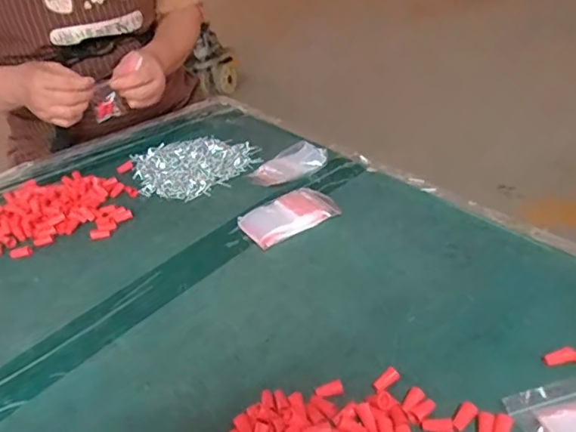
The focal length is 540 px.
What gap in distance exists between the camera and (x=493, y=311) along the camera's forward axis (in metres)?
0.50

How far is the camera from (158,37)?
1009 millimetres

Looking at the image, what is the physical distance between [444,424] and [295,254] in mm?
256

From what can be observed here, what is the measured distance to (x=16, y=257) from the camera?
649mm

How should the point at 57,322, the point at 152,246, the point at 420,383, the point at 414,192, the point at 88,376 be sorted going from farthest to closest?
the point at 414,192 > the point at 152,246 > the point at 57,322 > the point at 88,376 > the point at 420,383

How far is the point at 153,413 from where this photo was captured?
0.44 m

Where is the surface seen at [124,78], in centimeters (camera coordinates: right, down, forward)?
(-25.5, -21.5, 83.6)

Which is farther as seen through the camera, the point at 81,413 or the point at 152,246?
the point at 152,246

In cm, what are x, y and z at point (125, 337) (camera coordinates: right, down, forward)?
(-15.7, 11.8, 52.1)

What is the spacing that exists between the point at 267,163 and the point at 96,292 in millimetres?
307

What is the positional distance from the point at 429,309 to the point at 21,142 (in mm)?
853

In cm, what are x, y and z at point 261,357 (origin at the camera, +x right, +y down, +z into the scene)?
(-2.4, 12.7, 47.9)

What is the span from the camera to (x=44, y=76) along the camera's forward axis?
2.525 feet

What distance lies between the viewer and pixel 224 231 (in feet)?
2.15

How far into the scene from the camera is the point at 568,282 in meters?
0.53

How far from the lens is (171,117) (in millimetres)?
1001

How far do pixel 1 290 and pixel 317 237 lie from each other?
0.36 meters

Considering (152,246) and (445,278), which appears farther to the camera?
(152,246)

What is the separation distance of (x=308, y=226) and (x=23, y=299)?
12.91 inches

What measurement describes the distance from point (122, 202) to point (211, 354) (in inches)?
12.63

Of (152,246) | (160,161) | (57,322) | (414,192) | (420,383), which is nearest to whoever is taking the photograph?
(420,383)

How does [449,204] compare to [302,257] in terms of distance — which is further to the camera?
[449,204]

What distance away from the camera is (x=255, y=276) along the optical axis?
1.906 ft
